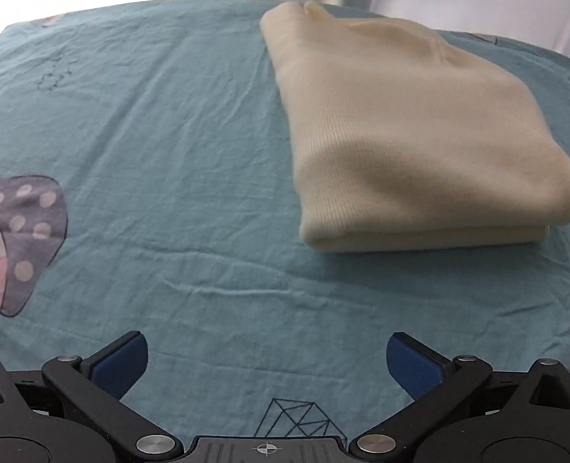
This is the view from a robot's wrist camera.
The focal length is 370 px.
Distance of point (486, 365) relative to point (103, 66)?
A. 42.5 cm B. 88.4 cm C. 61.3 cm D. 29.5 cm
A.
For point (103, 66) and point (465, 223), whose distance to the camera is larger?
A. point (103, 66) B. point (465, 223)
A.
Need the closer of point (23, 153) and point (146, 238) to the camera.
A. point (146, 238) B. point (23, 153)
A.
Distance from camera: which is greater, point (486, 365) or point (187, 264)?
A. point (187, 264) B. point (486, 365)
A.
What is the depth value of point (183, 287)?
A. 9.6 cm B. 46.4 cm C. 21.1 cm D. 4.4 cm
C.
